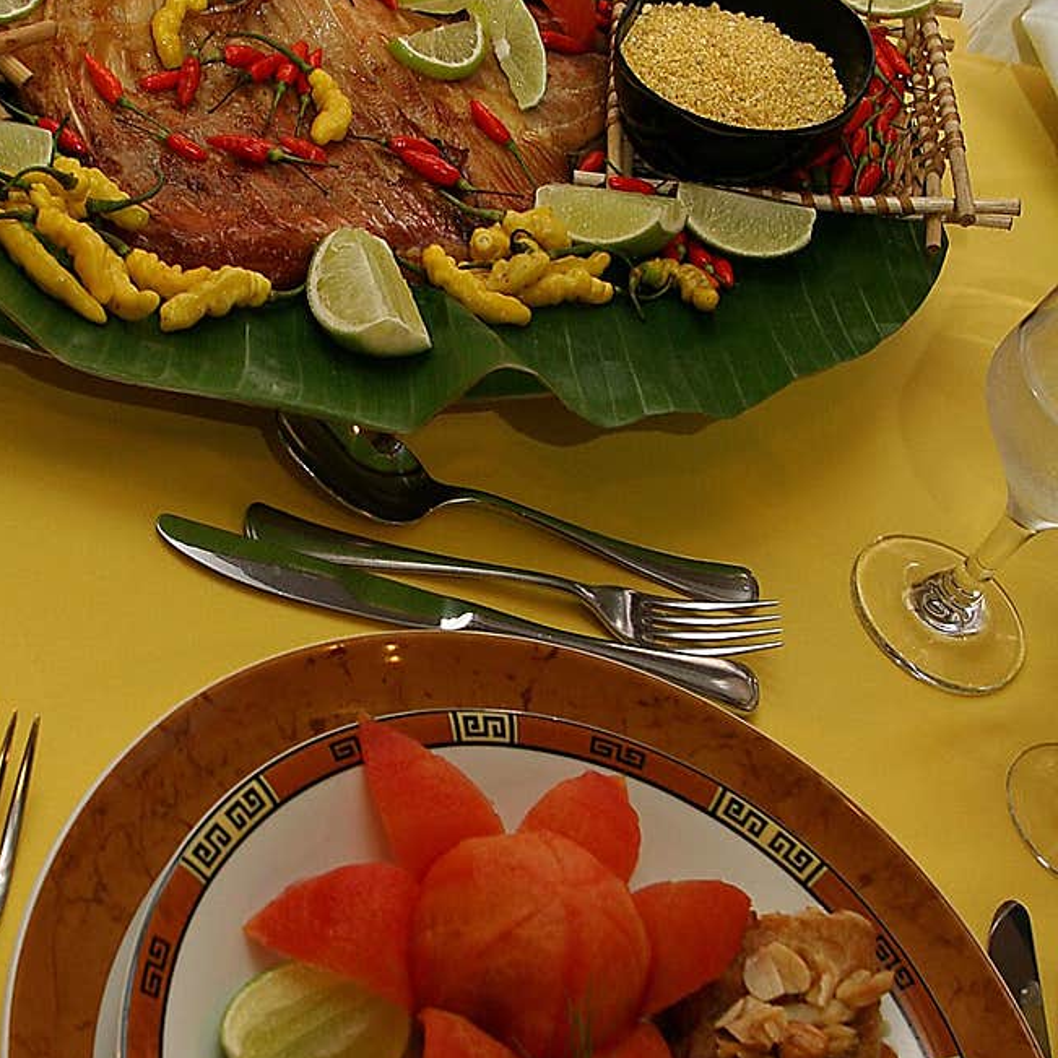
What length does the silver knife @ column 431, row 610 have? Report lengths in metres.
0.210 metres
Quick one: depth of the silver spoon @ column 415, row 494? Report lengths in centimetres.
82.2 centimetres
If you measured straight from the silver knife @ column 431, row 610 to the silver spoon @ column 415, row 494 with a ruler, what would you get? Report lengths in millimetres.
50 millimetres
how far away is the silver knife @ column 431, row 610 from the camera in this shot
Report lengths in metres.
0.793 metres
